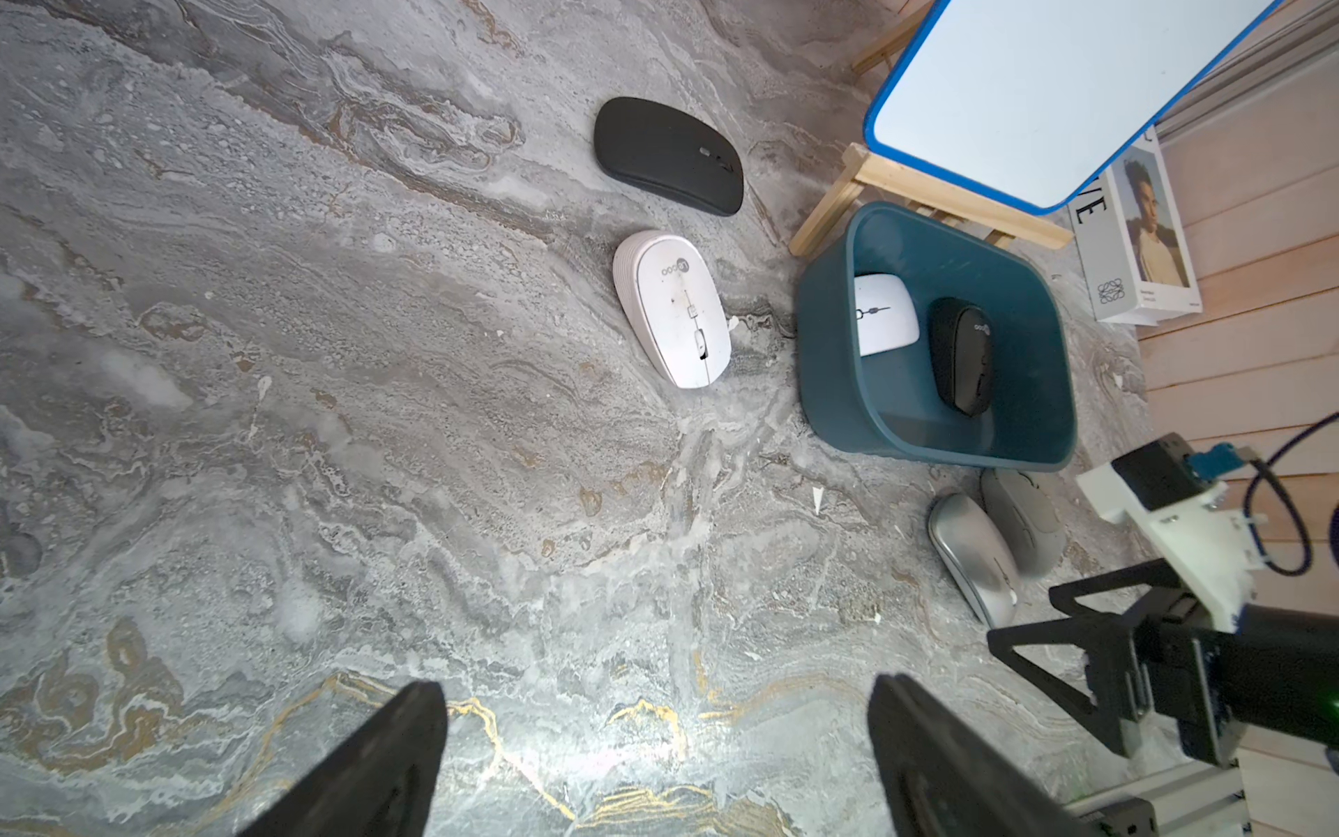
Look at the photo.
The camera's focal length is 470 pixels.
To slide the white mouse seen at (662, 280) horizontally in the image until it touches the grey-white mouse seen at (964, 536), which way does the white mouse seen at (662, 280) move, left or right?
Right
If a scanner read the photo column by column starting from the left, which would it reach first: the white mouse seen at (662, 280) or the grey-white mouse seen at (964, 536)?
The white mouse
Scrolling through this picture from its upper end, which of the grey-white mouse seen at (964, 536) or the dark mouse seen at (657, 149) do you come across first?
The dark mouse
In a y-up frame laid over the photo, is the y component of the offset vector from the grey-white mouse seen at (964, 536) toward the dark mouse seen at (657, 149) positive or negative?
Positive
